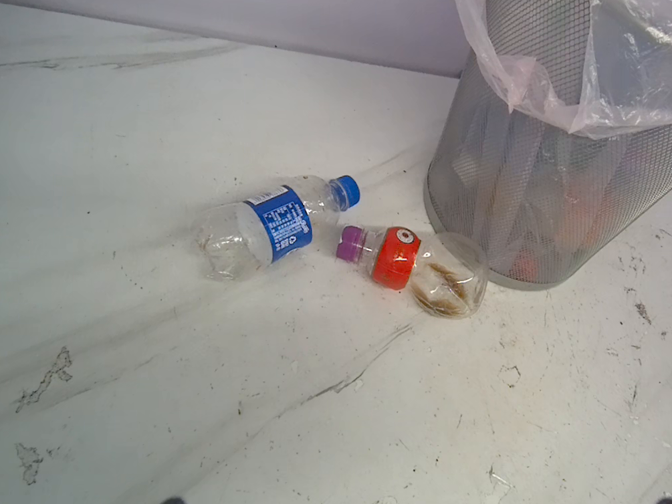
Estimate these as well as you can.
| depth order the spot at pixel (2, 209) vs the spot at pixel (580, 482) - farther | The spot at pixel (2, 209) |
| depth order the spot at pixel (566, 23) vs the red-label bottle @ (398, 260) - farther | The red-label bottle @ (398, 260) |
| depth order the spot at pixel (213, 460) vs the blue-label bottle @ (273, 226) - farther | The blue-label bottle @ (273, 226) |
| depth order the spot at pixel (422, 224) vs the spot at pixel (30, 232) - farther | The spot at pixel (422, 224) |
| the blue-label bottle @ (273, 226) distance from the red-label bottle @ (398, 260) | 11.1 cm |
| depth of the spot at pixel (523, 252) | 42.1 cm |
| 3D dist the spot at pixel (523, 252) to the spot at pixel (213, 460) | 31.6 cm |
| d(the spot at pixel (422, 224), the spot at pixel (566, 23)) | 26.9 cm |
